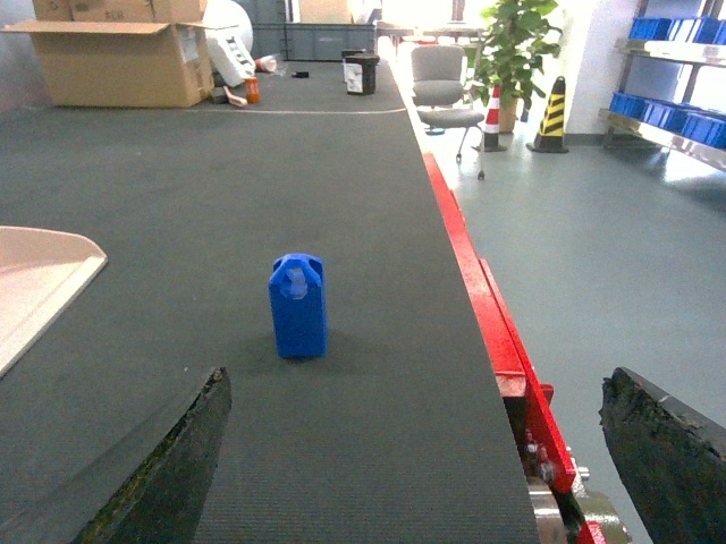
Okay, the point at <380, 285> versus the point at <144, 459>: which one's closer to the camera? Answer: Going with the point at <144, 459>.
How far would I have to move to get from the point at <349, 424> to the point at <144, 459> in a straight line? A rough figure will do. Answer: Around 301 millimeters, point to point.
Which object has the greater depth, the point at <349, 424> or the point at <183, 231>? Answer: The more distant is the point at <183, 231>.
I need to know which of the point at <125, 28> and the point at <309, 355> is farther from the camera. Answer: That would be the point at <125, 28>.
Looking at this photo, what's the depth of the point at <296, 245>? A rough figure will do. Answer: I'd say 633 millimeters.
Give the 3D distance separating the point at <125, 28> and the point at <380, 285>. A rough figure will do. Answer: Estimated: 1282 millimeters.
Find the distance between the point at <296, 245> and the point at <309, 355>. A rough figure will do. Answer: The distance is about 249 millimeters.
